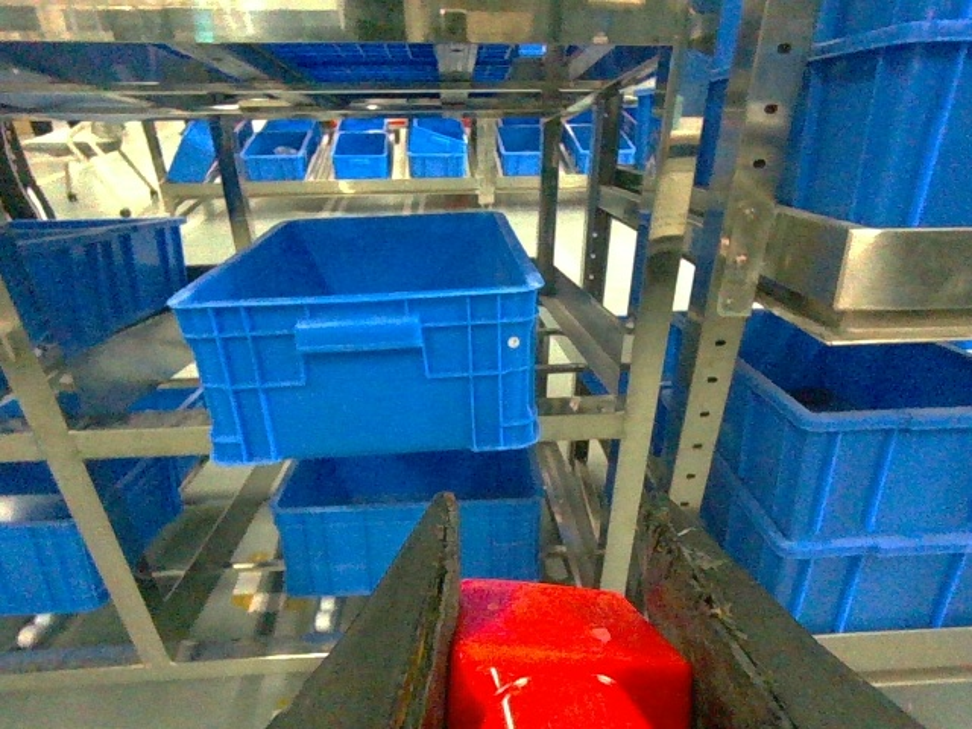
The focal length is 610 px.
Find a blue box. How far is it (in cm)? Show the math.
Location: (345, 512)
Endpoints: (280, 531), (539, 514)
Apparent size = √((539 − 280)² + (531 − 514)²) = 260 px
Physical size ≈ 39.6 cm
Distance from the camera = focal length × physical size ÷ apparent size = 610 × 39.6 ÷ 260 = 92.9 cm
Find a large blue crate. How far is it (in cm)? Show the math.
Location: (383, 340)
Endpoints: (191, 345), (534, 327)
Apparent size = √((534 − 191)² + (345 − 327)²) = 343 px
Physical size ≈ 29.8 cm
Distance from the camera = focal length × physical size ÷ apparent size = 610 × 29.8 ÷ 343 = 53.0 cm
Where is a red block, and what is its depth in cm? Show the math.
Location: (549, 637)
Endpoints: (451, 654), (678, 654)
Apparent size = 678 − 451 = 227 px
Physical size ≈ 3.0 cm
Distance from the camera = focal length × physical size ÷ apparent size = 610 × 3.0 ÷ 227 = 8.1 cm
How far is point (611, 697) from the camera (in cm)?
7.3
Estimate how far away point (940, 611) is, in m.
0.807
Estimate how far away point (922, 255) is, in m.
0.510
